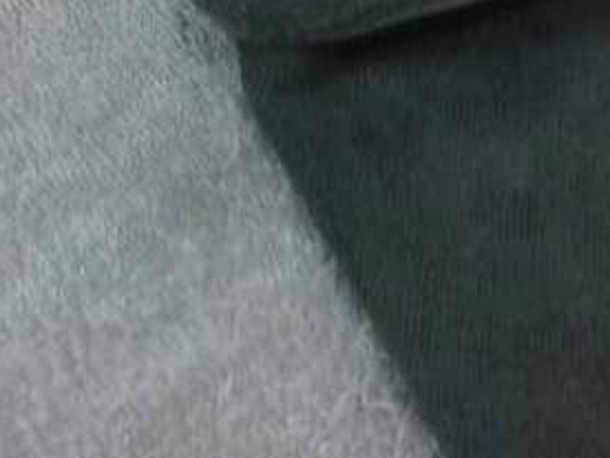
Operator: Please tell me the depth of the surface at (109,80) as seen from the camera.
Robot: 31.5cm.
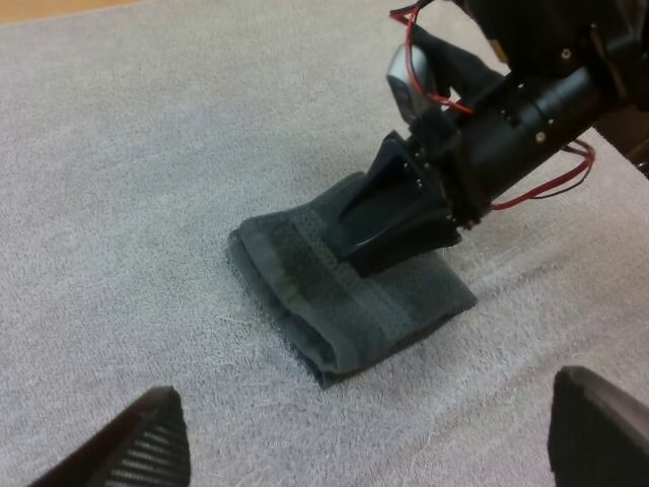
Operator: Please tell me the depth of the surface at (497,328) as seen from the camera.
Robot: 49.2cm.
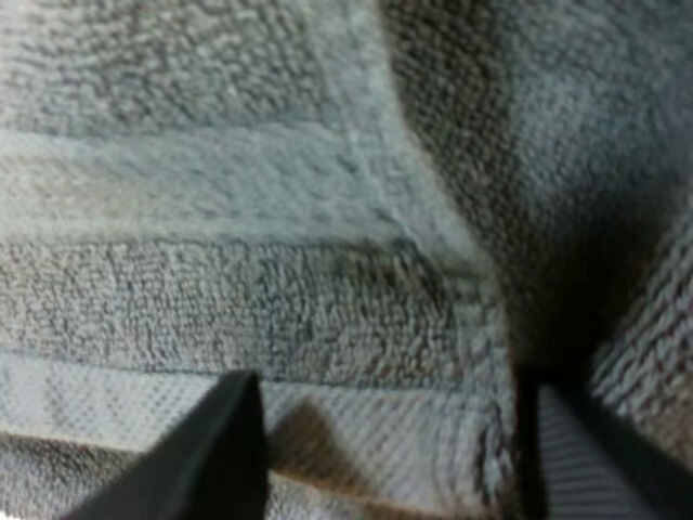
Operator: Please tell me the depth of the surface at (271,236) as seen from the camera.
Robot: 12.4cm.
